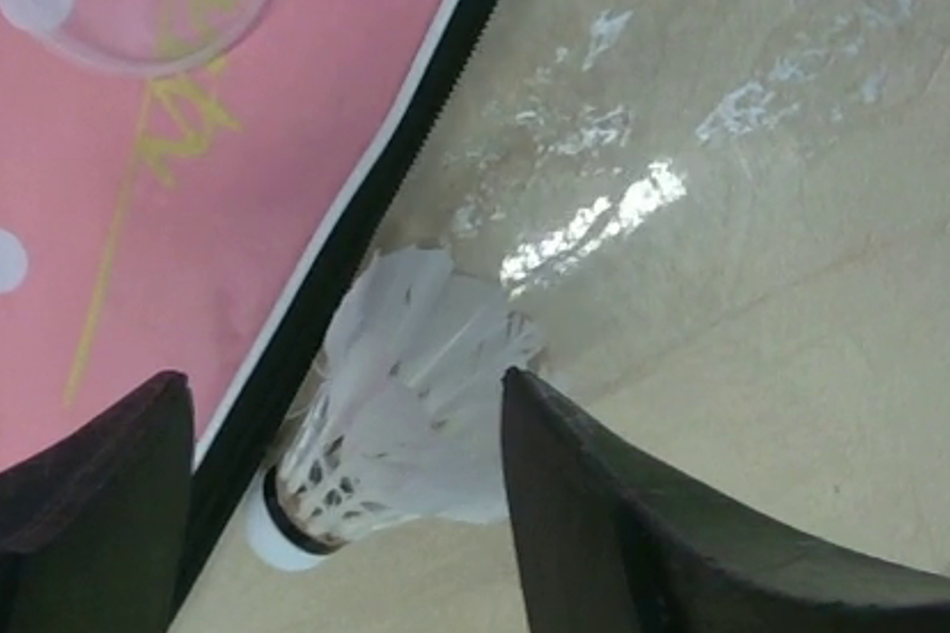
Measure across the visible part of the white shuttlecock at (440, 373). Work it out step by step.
Physical span ≈ 6.8 cm
Edge pixels: (361, 538), (484, 282)
Span in the image = sqrt((484 - 361)^2 + (538 - 282)^2) = 284 px
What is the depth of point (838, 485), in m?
0.234
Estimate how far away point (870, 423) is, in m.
0.229
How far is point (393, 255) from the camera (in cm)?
21.6
